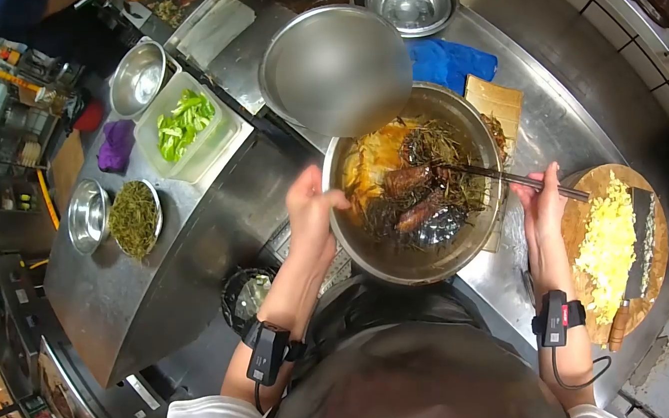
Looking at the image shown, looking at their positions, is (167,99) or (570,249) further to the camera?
(167,99)

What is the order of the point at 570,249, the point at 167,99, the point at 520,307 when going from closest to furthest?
the point at 570,249 < the point at 520,307 < the point at 167,99

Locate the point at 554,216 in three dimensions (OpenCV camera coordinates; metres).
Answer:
(0.305, 0.005, 0.348)

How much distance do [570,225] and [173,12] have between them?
3.952 feet

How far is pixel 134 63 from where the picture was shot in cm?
56.2

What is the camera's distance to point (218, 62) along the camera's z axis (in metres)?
0.682

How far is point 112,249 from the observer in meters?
0.670

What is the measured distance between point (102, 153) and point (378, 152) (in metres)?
0.792

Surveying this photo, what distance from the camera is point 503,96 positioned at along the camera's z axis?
530 mm

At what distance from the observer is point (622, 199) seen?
0.389 metres

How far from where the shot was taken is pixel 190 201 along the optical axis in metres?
0.645

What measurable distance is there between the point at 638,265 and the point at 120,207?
1.105 meters

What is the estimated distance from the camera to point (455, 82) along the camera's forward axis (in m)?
0.554

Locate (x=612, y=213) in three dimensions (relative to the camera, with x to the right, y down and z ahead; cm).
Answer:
(49.9, -0.2, 38.7)

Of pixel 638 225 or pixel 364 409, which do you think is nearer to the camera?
pixel 364 409

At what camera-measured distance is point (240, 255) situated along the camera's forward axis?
44.05 inches

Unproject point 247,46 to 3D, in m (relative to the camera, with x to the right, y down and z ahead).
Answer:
(-0.225, -0.406, 0.673)

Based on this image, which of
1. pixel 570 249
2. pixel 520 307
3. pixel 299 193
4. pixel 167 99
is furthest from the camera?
pixel 167 99

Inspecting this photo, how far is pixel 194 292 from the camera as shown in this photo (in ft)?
3.641

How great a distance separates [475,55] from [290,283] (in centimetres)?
57.9

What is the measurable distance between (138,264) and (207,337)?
1.011 m

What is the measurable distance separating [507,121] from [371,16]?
1.105ft
